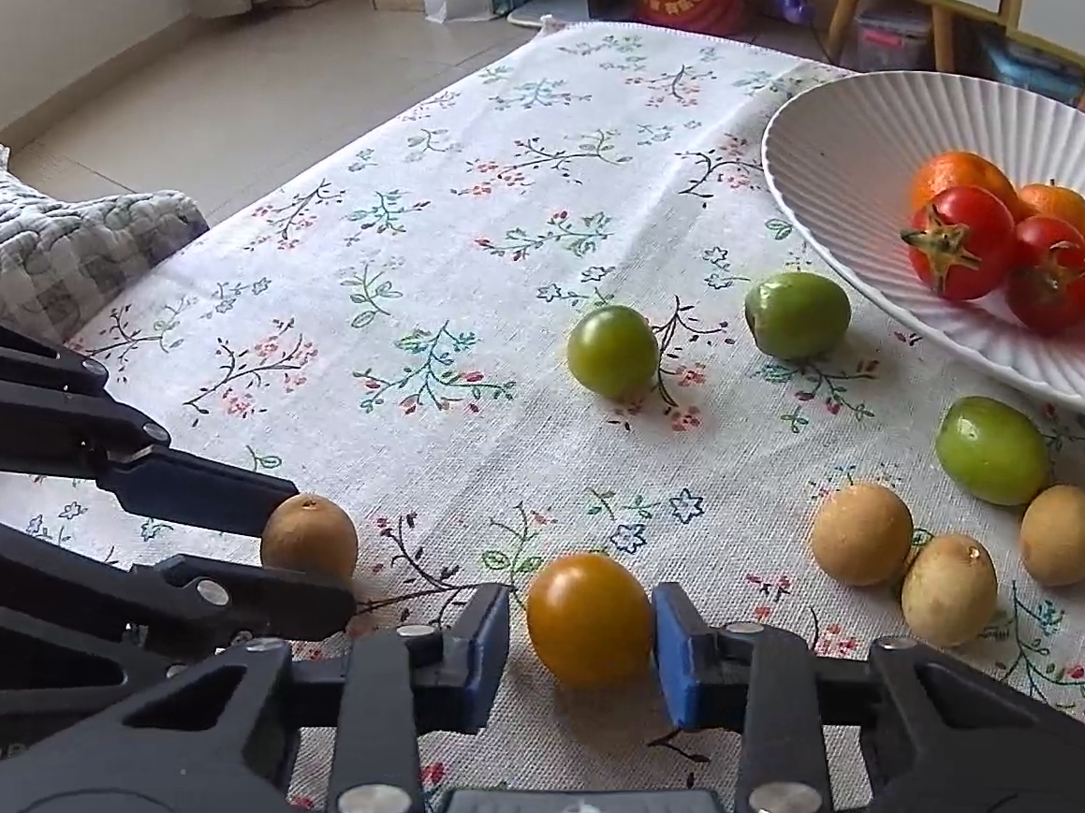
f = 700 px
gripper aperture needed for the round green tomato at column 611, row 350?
2.9 cm

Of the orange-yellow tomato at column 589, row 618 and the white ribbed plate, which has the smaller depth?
The orange-yellow tomato

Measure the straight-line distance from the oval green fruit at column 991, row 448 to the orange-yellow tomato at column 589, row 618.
11.3 cm

